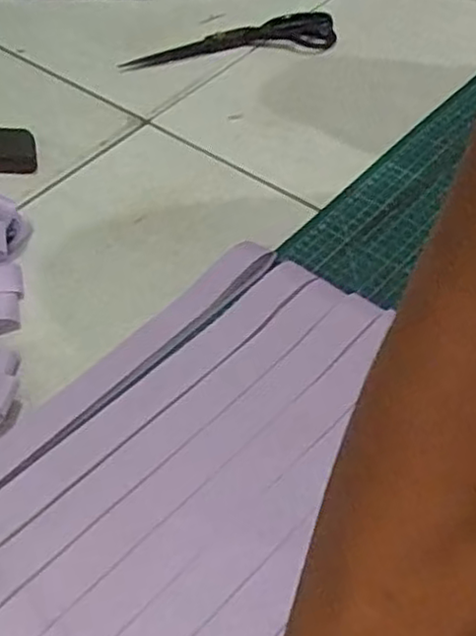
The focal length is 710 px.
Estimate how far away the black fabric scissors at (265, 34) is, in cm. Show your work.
Edges: (120, 64), (336, 41)
Actual span across the view ~ 24.6 cm
Span in pixels = sqrt((336 - 120)**2 + (64 - 41)**2) = 217 px
Distance = focal length * actual span / span in pixels = 710 * 24.6 / 217 = 80.5 cm
